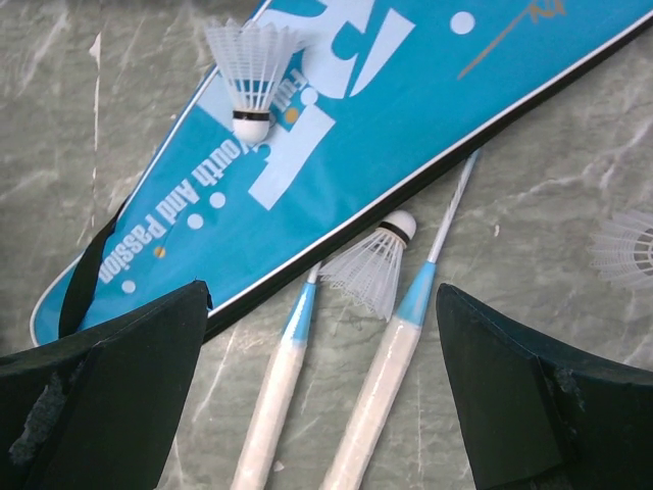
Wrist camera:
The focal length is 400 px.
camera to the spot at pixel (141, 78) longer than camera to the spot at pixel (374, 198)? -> Yes.
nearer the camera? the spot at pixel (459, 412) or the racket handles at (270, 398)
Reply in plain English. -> When the spot at pixel (459, 412) and the racket handles at (270, 398) are compared by distance to the camera, the closer is the spot at pixel (459, 412).
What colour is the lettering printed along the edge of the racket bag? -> Most of the lettering is white.
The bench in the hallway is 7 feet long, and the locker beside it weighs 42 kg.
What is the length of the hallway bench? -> The hallway bench is 7 feet long.
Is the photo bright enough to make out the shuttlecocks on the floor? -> Yes, the scene is lit well enough to see the shuttlecocks clearly.
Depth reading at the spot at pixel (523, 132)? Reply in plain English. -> From where the picture was taken, the spot at pixel (523, 132) is about 31.3 centimeters away.
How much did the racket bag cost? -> The photo doesn't show a price, so I can't tell what it cost.
